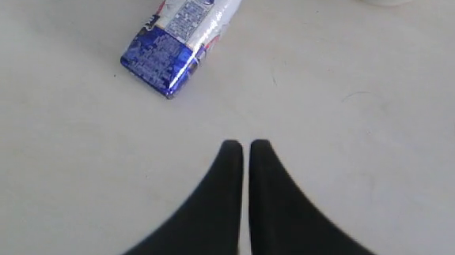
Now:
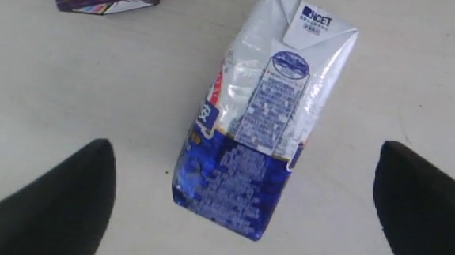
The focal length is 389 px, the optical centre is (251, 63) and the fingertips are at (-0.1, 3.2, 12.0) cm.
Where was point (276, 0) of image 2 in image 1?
out of view
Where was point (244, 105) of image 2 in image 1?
[174, 13]
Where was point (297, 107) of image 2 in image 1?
[204, 19]
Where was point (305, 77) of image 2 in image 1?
[211, 4]
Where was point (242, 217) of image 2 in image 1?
[160, 77]
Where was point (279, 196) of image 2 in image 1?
[185, 71]
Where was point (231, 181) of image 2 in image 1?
[157, 53]
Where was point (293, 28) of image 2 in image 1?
out of view
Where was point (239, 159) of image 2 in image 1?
[165, 41]
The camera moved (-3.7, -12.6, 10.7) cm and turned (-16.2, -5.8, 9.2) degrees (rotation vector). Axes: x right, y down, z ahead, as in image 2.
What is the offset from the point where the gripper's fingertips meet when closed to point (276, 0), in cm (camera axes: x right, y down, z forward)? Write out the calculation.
In image 1: out of view, so can't triangulate
Depth ≈ 16.2 cm
Right of the camera = (x - centre x) · depth / focal length = (276 - 251) · 16.2 / 389 = 1.0 cm
Down from the camera = (y - centre y) · depth / focal length = (0 - 63) · 16.2 / 389 = -2.6 cm
Offset = (right, down, depth) - fingertips = (1.0, -2.6, 16.2) - (-0.1, 3.2, 12.0) = (1.1, -5.8, 4.2) cm
Between the fingers? no
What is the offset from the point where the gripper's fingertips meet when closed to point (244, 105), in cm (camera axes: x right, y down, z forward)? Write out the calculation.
In image 1: (174, 13)
Lens distortion: small
With the camera's turn undone = (174, 13) rotated by (16.2, 5.8, -9.2) degrees = (193, -93)
Disparity in y = -93 - 105 = -198 px
Pixels from centre = -93 - 63 = -156 px
Depth = (focal length · move down - pixels from centre · move ahead) / disparity = (389 · (-12.6) - (-156) · 10.7) / (-198) = (-4901.4 - (-1669.2)) / (-198) = -3232.2 / (-198) = 16.3 cm
Right of the camera = (x - centre x) · depth / focal length = (244 - 251) · 16.3 / 389 = -0.3 cm
Down from the camera = (y - centre y) · depth / focal length = (105 - 63) · 16.3 / 389 = 1.8 cm
Offset = (right, down, depth) - fingertips = (-0.3, 1.8, 16.3) - (-0.1, 3.2, 12.0) = (-0.2, -1.4, 4.3) cm
Between the fingers? no
